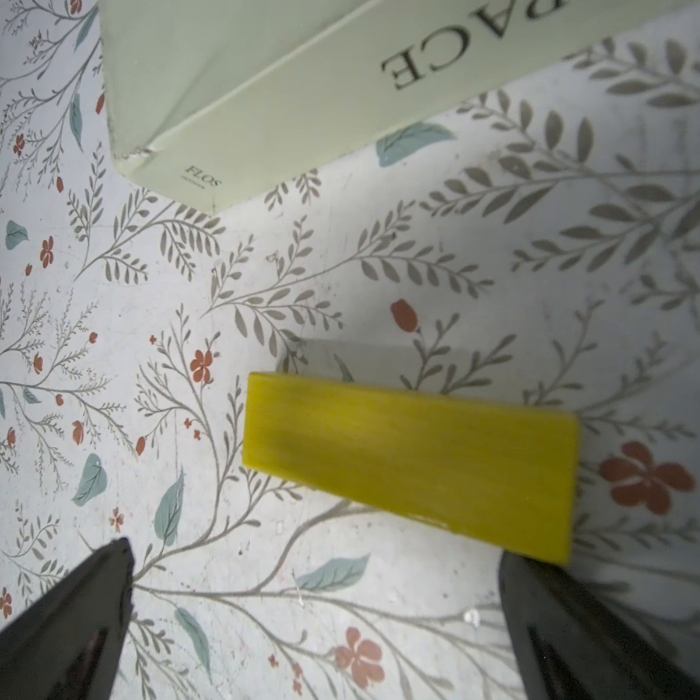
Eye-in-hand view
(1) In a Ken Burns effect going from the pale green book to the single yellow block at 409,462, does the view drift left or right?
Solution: Right
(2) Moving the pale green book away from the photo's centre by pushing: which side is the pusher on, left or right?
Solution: Right
